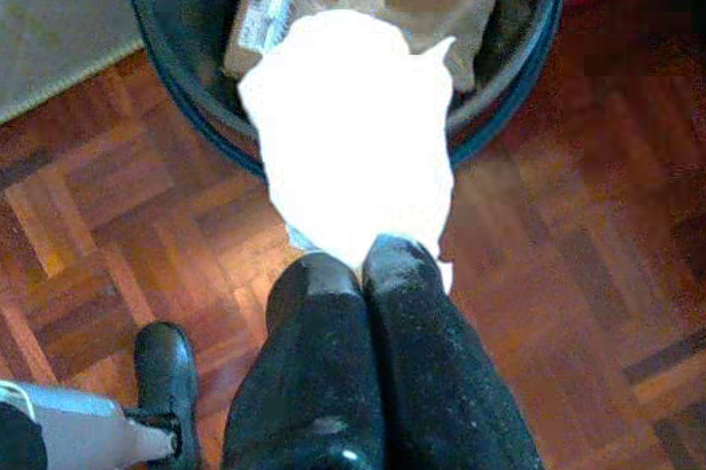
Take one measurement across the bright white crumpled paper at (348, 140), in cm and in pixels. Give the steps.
Real size ≈ 4.1 cm
Edge pixels: (258, 140), (446, 142)
Size in pixels = √((446 - 258)² + (142 - 140)²) = 188 px
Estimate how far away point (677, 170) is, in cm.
61.6
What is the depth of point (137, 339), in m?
0.648
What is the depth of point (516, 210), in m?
0.636
